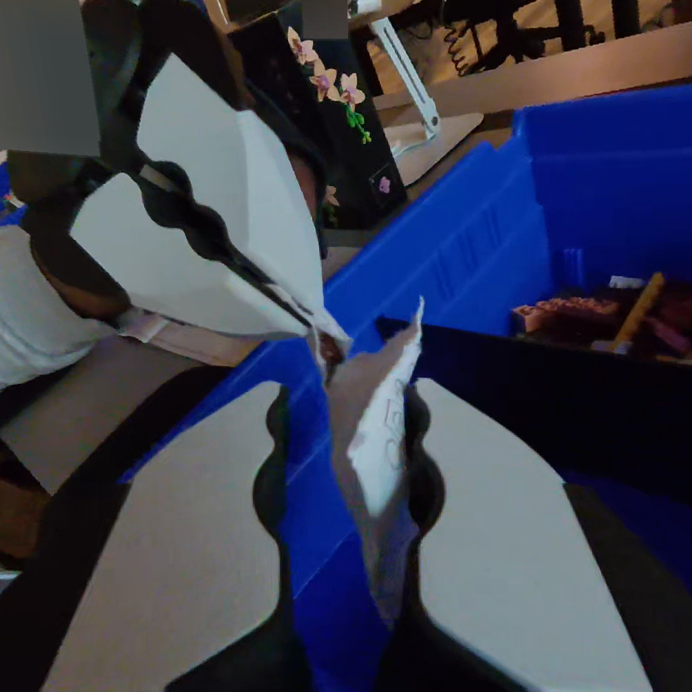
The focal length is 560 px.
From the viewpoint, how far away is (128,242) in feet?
0.55

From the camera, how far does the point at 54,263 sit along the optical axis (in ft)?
0.61

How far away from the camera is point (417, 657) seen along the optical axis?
67mm

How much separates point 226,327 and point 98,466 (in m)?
0.32

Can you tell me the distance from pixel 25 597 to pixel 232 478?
34 mm

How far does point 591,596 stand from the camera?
2.71 inches

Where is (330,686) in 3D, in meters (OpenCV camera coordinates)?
(-0.007, 0.139, 0.206)

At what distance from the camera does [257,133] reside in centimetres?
15.5

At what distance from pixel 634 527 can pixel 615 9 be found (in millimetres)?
2248

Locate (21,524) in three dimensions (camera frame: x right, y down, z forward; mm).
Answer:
(-321, 181, 531)

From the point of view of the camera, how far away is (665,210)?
291 mm

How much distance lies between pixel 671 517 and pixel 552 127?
0.21 metres

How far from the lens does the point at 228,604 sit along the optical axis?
0.07 meters

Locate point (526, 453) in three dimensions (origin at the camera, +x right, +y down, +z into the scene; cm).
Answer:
(3.2, 2.0, 9.8)

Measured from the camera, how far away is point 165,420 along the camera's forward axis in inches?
16.80

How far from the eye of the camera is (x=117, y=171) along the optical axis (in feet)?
0.64
